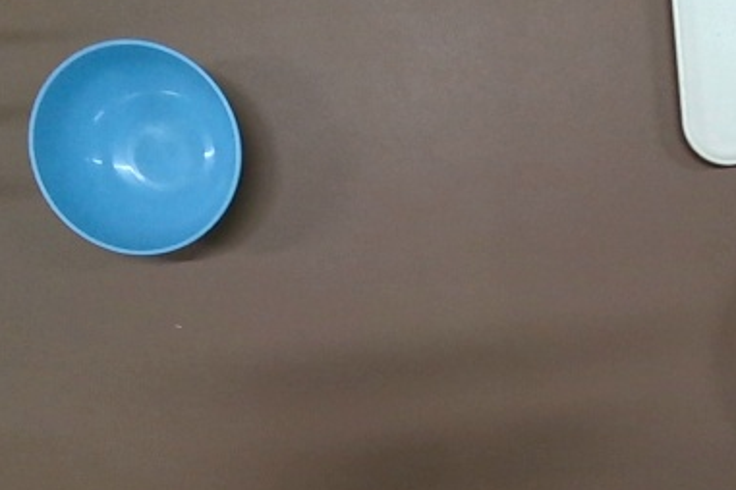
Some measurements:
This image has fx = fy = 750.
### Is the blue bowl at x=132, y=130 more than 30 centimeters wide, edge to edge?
No

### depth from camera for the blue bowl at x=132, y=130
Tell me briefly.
Estimated at 51.3 centimeters.

